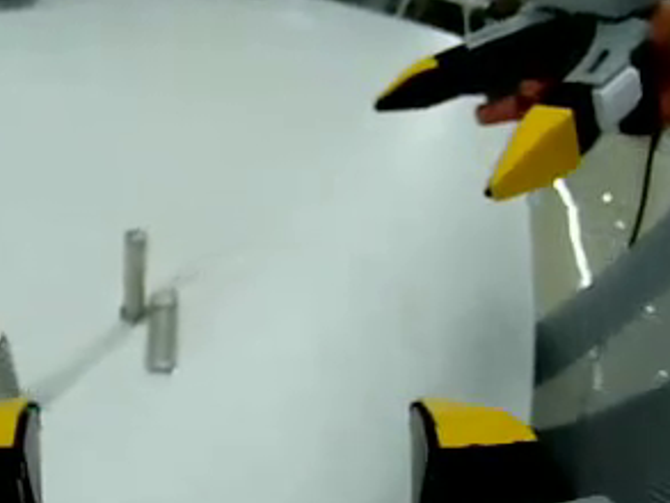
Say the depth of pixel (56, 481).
0.168 metres

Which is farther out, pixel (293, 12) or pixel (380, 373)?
Pixel (293, 12)

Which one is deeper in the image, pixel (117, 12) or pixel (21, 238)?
Pixel (117, 12)

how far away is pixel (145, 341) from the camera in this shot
0.247 metres

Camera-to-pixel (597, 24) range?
0.213 metres

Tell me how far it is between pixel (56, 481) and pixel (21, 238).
0.179 metres

